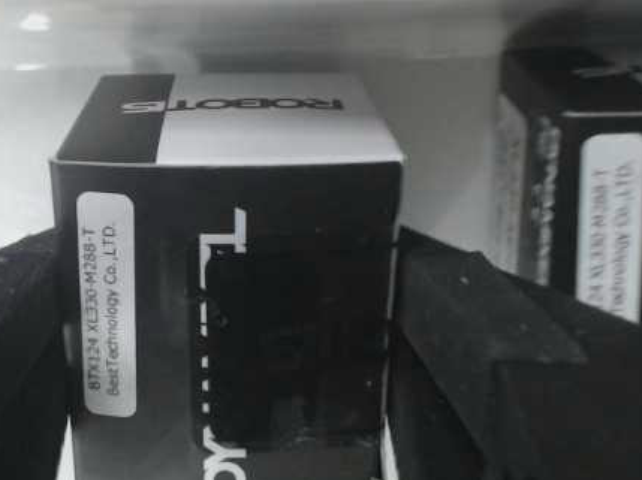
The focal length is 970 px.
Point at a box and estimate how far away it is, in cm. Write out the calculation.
Position in the image: (228, 202)
Edges: (65, 300), (388, 300)
Size in pixels = 388 − 65 = 323 px
Actual size ≈ 4.3 cm
Depth = focal length × actual size / size in pixels = 970 × 4.3 / 323 = 12.9 cm
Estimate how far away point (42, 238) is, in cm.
14.1
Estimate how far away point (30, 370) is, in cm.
12.9
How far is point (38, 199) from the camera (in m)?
0.20
